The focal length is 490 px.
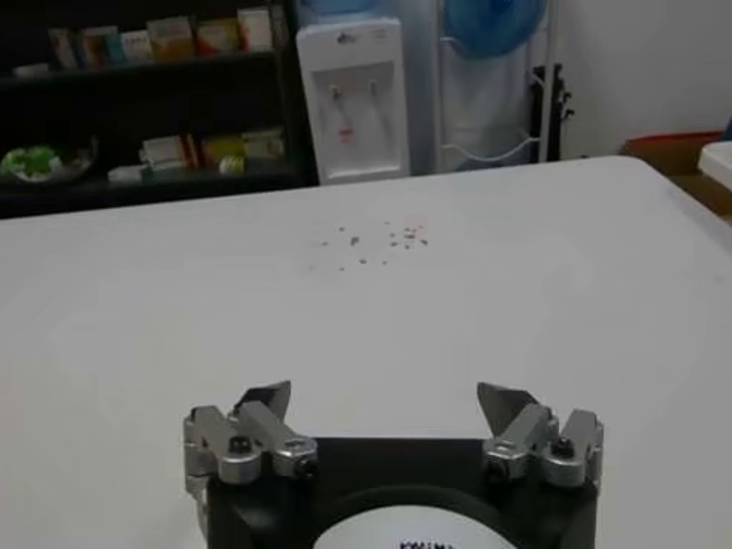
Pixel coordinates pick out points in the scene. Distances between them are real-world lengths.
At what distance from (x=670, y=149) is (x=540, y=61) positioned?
2.002 ft

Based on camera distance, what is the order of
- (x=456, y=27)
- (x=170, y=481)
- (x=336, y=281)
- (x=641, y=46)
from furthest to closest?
(x=641, y=46) → (x=456, y=27) → (x=336, y=281) → (x=170, y=481)

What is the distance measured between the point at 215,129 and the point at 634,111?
1.588m

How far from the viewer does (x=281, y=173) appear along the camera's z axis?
5.458 ft

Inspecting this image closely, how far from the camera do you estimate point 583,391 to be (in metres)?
0.295

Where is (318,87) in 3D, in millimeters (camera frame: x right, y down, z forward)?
(-142, -552, 1440)

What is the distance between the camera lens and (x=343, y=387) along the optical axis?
0.320 meters

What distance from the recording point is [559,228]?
1.511 ft

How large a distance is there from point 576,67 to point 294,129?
104.4 cm

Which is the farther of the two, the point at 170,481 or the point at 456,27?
the point at 456,27

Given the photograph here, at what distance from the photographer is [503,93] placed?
1802 mm

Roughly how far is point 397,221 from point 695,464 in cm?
33.2

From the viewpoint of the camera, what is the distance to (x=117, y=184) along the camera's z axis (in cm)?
173.3

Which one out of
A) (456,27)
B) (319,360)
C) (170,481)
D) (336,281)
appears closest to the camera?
(170,481)

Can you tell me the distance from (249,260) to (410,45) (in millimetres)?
1512

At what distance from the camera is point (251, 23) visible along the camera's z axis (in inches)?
57.80

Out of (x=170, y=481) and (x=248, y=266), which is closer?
(x=170, y=481)

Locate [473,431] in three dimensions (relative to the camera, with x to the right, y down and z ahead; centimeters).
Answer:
(6.1, 9.0, 27.9)

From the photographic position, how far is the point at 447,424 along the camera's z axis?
0.936ft

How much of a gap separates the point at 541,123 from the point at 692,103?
73.2 centimetres

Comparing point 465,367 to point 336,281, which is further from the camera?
point 336,281

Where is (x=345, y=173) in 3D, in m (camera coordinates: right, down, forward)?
(-0.069, -0.327, 1.592)

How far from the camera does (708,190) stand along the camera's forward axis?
60.36 inches
